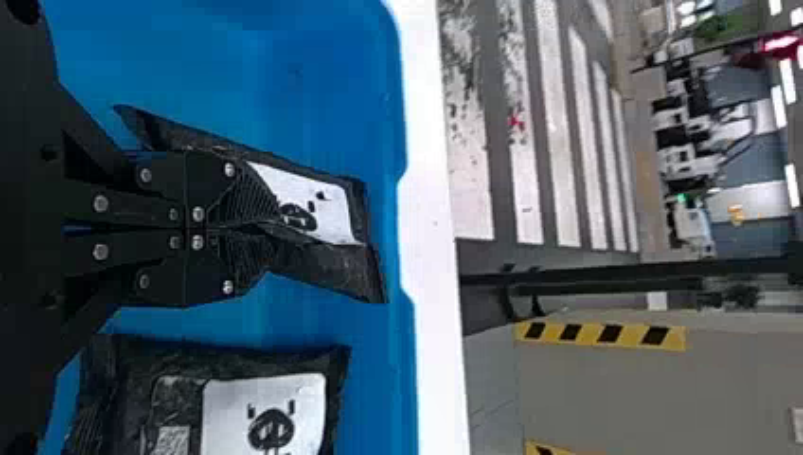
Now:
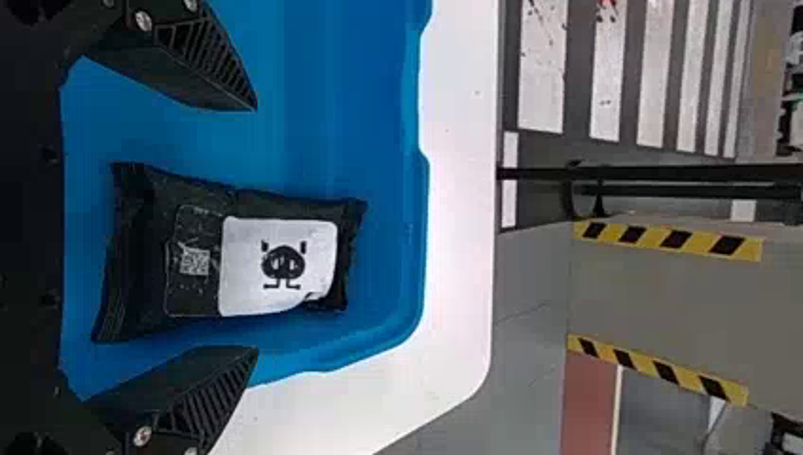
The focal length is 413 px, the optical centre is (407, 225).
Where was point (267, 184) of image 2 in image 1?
[246, 337]
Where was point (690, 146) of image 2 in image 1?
[602, 244]
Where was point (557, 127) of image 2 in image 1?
[489, 235]
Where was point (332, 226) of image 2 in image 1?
[319, 378]
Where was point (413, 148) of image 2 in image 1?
[397, 290]
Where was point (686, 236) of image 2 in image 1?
[618, 329]
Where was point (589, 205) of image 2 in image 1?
[527, 306]
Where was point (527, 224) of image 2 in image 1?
[473, 330]
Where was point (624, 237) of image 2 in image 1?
[563, 335]
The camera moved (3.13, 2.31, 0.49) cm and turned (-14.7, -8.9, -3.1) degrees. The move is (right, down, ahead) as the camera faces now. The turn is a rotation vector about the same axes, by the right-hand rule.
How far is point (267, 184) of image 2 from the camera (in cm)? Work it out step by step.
Same point in image 1: (246, 337)
Lens distortion: small
Without the rotation = (246, 337) rotated by (14.7, 8.9, 3.1) degrees = (318, 219)
Disparity in x = 318 - 267 = 51 px
Pixels from centre = 318 - 407 = -89 px
Depth = (focal length * move right - pixels from centre * move ahead) / disparity = (413 * 3.13 - (-89) * 0.49) / 51 = (1292.69 - (-43.61)) / 51 = 1336.3 / 51 = 26.2 cm
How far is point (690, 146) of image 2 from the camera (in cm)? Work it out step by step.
Same point in image 1: (602, 244)
Lens distortion: small
Without the rotation = (602, 244) rotated by (14.7, 8.9, 3.1) degrees = (694, 147)
Disparity in x = 694 - 690 = 4 px, too small to triangulate
Estimated depth ~ 357.9 cm
